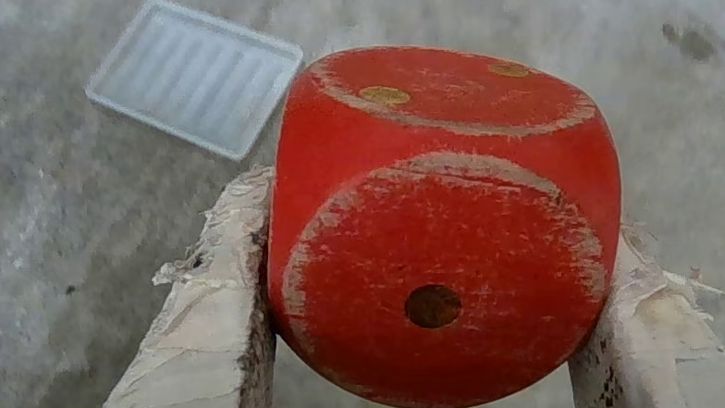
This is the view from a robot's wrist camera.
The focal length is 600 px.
In camera coordinates, pixel (113,173) has a depth of 80 cm.
From the viewpoint of this photo, pixel (8,291) is 76 cm away.
The Euclidean distance from pixel (118,114) to pixel (221,54) measures 17 cm.
Straight-line distance, pixel (113,173) to pixel (653,55): 73 cm.
The camera's distance to pixel (130,130) comes out to 82 cm.
The vector from pixel (8,291) to pixel (143,204) has a length of 20 cm.
